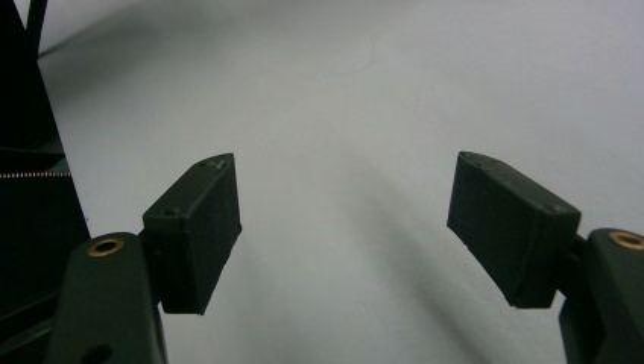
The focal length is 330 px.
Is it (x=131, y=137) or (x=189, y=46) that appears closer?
(x=131, y=137)

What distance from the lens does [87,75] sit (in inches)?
11.33

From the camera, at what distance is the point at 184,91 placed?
0.779 ft

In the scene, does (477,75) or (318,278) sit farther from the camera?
(477,75)

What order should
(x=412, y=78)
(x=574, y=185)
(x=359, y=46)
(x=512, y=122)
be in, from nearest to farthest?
(x=574, y=185) → (x=512, y=122) → (x=412, y=78) → (x=359, y=46)

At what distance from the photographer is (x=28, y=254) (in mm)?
219

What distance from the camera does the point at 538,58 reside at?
0.171 metres

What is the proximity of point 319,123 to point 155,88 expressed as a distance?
14.3 centimetres

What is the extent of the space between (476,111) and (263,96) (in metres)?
0.126

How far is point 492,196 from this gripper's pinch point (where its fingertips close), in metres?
0.045

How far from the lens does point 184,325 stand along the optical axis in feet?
0.498

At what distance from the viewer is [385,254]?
143 mm

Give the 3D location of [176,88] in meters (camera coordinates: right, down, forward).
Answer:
(-0.106, -0.069, 0.241)

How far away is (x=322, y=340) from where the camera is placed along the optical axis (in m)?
0.133

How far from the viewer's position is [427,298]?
13.0 cm

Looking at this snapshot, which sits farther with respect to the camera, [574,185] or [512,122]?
[512,122]

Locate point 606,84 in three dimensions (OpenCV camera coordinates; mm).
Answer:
(135, -47, 154)

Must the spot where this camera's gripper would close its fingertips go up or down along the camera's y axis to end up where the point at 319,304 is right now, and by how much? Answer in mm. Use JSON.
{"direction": "down", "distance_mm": 43}

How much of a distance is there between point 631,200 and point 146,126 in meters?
0.268

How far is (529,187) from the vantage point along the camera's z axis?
8.0 centimetres

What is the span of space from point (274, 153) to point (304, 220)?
4.7 centimetres

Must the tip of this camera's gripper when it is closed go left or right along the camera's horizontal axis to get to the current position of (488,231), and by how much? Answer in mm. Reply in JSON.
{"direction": "right", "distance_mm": 36}

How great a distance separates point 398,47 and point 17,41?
400 mm

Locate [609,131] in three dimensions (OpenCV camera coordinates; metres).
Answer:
(0.126, -0.023, 0.143)

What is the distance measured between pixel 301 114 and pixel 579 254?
15.3cm

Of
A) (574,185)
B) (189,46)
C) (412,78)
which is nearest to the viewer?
(574,185)

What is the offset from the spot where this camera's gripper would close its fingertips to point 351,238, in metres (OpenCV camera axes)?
(0.005, 0.017, 0.038)
